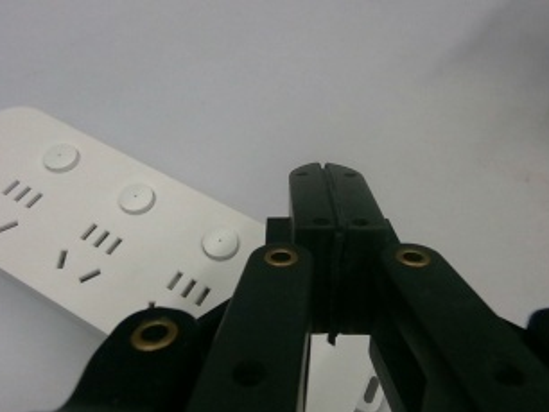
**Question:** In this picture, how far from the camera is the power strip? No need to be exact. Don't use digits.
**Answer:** sixteen centimetres

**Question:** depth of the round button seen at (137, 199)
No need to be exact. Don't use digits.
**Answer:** seventeen centimetres

